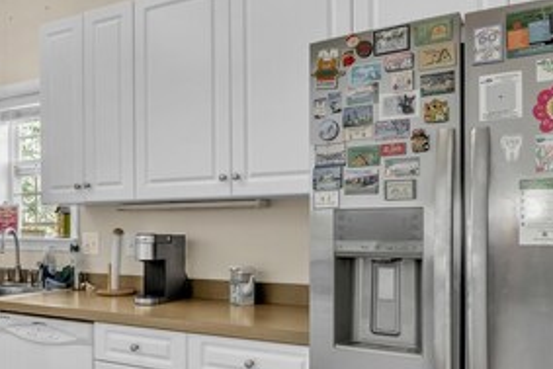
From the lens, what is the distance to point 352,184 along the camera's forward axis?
1786 millimetres

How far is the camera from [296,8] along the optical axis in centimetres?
242

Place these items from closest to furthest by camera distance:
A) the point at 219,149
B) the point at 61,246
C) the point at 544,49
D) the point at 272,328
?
the point at 544,49 → the point at 272,328 → the point at 219,149 → the point at 61,246

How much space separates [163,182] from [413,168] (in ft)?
4.26

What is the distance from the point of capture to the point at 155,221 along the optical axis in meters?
3.13

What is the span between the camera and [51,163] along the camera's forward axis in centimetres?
298

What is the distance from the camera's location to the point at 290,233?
2.75 metres

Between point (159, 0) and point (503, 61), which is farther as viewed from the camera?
point (159, 0)

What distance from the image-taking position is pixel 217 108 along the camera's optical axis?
2534 millimetres

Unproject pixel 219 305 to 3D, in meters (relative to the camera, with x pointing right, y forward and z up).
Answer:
(-0.26, 2.68, -0.55)

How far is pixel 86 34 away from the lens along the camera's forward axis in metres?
2.90

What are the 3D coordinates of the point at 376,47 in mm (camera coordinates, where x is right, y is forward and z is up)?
(269, 1799, 383)

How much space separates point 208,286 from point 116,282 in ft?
1.58

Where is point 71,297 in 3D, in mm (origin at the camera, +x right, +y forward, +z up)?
(-1015, 2816, -560)

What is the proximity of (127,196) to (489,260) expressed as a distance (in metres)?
1.70

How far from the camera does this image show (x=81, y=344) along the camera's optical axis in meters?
2.41

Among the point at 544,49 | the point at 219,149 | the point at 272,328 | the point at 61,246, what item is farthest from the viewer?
the point at 61,246

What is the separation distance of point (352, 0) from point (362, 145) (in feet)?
2.56

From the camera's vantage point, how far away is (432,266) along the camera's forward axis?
5.31 feet

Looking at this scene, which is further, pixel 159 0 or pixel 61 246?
pixel 61 246

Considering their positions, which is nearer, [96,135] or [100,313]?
[100,313]

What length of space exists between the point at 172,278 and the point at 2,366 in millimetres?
908

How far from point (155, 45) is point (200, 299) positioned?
121 centimetres
